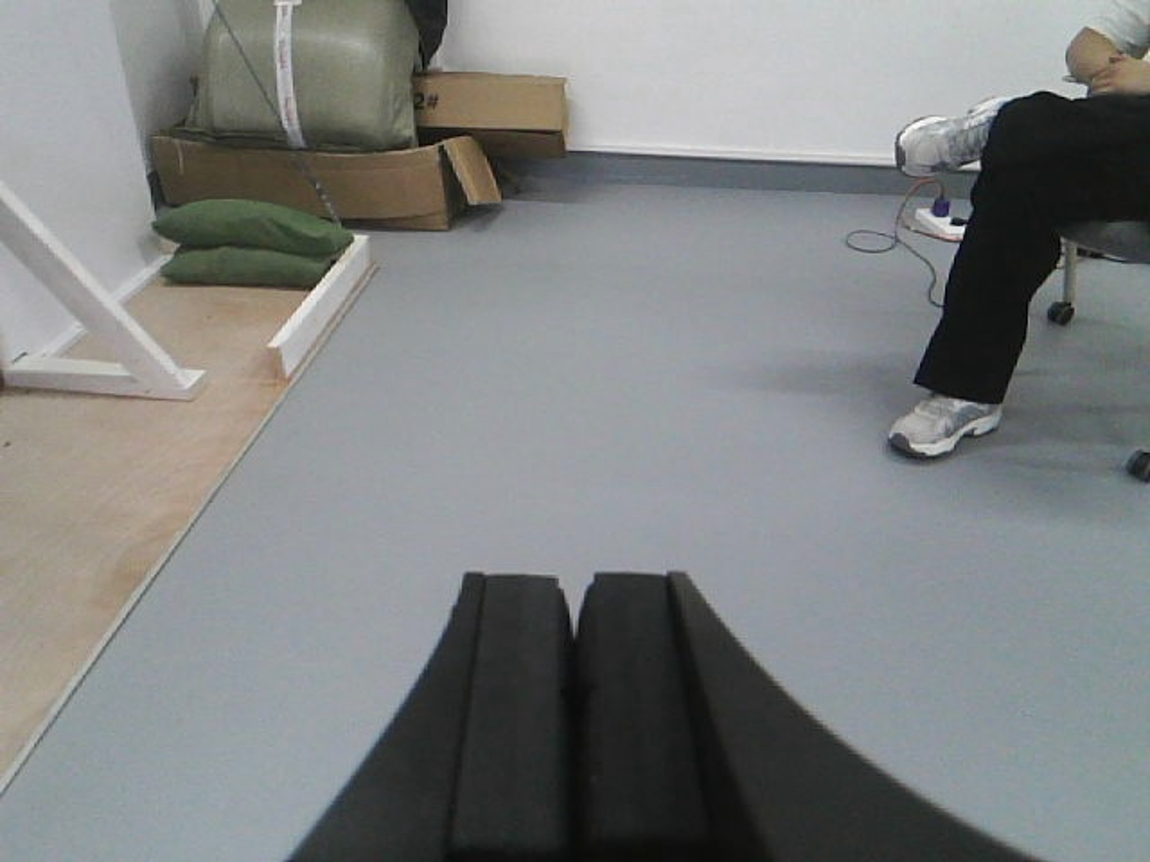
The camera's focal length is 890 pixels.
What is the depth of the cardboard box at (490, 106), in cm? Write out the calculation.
Physical size ≈ 24.9 cm
Endpoints: (490, 74), (490, 155)
Apparent size = 155 − 74 = 81 px
Distance = focal length × physical size / apparent size = 890 × 24.9 / 81 = 273.6 cm
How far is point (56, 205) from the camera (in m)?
2.02
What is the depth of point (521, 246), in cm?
269.1
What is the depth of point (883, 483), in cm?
170.5
